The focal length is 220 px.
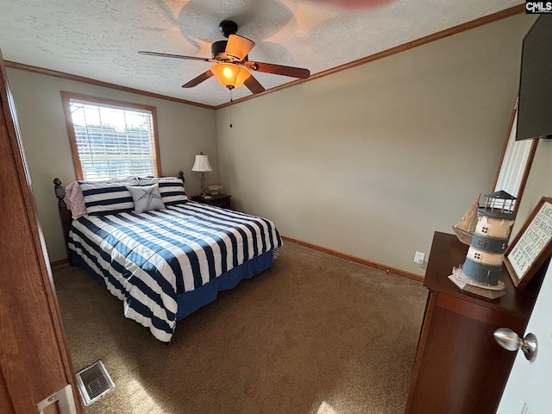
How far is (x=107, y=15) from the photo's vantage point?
61.7 inches

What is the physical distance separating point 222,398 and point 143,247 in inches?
46.5

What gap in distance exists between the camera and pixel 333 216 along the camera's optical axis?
2904 millimetres

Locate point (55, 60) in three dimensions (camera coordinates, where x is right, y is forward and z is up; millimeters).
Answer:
(-2229, 2199, 1479)

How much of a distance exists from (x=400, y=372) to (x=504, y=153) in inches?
71.7

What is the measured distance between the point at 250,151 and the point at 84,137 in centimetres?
221

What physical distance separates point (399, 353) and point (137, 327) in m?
2.00

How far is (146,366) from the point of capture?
4.67 feet

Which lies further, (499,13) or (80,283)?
(80,283)

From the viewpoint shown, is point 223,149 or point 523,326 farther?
point 223,149

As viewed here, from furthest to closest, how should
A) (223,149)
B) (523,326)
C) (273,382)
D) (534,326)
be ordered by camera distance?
(223,149)
(273,382)
(523,326)
(534,326)

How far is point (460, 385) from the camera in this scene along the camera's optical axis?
0.91 metres

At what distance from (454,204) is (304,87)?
86.0 inches

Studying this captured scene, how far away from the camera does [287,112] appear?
3084 mm

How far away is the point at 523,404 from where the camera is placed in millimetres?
570

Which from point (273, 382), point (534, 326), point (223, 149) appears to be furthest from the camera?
point (223, 149)

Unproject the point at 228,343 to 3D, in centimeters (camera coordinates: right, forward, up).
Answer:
(-35, 160, -101)

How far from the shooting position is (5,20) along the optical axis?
158cm

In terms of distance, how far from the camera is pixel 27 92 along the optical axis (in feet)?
7.65

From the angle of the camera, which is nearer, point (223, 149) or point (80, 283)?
point (80, 283)

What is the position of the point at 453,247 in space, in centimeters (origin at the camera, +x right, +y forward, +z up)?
(107, 132, -24)

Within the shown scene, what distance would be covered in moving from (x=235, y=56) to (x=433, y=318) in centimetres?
198

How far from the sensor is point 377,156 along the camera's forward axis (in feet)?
7.95
